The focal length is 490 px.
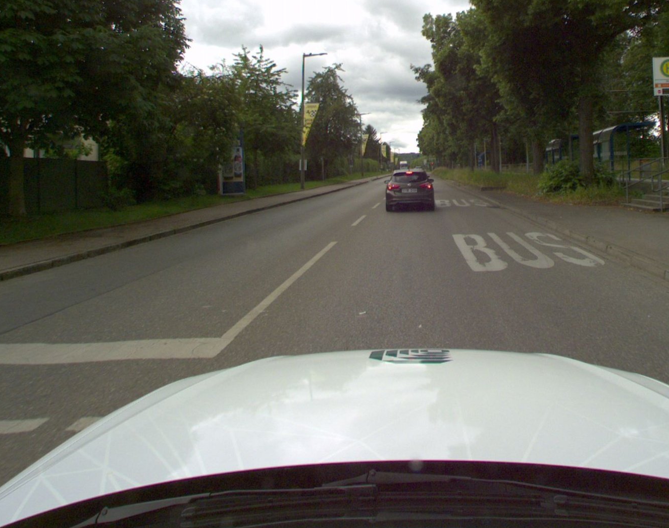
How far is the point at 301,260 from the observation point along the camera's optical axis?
8.69 m

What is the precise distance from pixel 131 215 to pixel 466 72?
18.4 m

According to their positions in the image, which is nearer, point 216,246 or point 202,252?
point 202,252

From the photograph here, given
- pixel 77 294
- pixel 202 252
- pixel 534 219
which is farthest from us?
pixel 534 219

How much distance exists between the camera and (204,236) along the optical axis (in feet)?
44.1

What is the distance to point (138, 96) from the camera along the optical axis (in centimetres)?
1335

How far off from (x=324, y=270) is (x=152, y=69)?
37.6ft

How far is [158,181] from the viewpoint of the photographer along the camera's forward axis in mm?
22984

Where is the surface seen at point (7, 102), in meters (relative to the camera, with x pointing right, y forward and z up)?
(-8.57, 13.70, 4.30)

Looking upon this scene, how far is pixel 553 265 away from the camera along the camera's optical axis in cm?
713

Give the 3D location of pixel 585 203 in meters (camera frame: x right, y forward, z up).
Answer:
(8.61, 15.72, 1.93)

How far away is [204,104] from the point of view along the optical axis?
2186 centimetres

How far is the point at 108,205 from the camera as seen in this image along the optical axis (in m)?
19.5

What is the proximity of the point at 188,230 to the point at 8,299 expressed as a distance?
7686 mm

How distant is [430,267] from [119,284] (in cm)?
466

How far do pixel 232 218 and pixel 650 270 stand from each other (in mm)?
14192

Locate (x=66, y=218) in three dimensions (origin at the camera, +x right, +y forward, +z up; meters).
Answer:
(-8.05, 16.29, 1.51)

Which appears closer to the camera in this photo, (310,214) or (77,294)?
(77,294)

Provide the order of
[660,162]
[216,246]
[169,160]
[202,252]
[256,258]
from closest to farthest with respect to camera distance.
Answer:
[256,258]
[202,252]
[216,246]
[660,162]
[169,160]

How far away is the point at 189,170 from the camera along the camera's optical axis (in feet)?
78.5

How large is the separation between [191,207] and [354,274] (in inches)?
588

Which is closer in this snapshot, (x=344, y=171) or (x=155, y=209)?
(x=155, y=209)

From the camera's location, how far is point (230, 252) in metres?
10.2
